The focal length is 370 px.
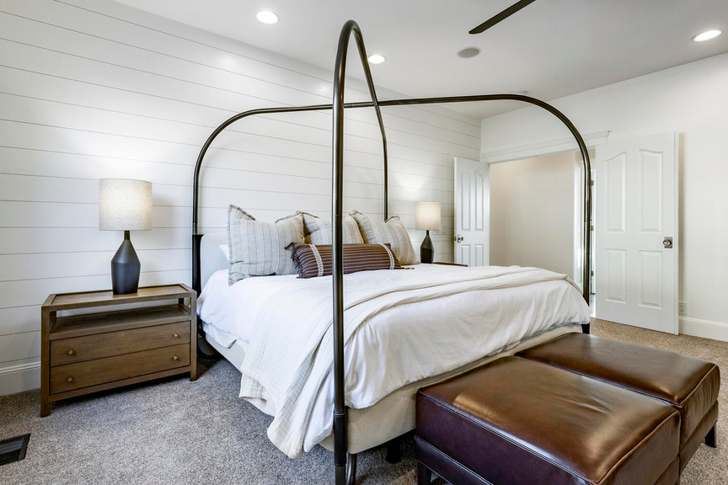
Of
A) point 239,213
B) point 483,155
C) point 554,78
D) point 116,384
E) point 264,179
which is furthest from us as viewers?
point 483,155

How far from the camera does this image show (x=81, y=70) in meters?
2.52

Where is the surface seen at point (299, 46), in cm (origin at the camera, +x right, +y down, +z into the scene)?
(-58, -177, 329)

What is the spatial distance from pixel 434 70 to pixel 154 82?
2608 millimetres

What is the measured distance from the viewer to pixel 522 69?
377cm

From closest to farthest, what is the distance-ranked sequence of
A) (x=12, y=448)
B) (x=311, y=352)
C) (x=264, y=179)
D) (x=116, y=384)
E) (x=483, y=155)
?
(x=311, y=352), (x=12, y=448), (x=116, y=384), (x=264, y=179), (x=483, y=155)

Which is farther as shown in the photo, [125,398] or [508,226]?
[508,226]

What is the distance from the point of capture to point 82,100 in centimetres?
253

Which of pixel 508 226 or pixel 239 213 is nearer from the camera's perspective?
pixel 239 213

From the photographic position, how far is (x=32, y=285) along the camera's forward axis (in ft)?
7.93

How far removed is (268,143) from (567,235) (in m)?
4.69

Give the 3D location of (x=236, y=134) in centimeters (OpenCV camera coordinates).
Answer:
(-111, -95, 321)

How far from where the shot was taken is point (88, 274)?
2588 millimetres

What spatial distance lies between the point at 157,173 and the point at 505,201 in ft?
18.3

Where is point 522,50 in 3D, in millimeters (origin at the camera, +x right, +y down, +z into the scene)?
(1480, -1786, 3362)

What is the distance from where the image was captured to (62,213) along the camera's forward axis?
248 cm

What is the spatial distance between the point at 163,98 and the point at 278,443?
105 inches

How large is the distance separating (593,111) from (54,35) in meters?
5.11

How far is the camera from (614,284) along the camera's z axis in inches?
162

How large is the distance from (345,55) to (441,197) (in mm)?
3739

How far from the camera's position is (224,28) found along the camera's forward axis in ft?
9.84

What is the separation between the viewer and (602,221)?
4191 mm

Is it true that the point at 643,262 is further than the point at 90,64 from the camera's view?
Yes
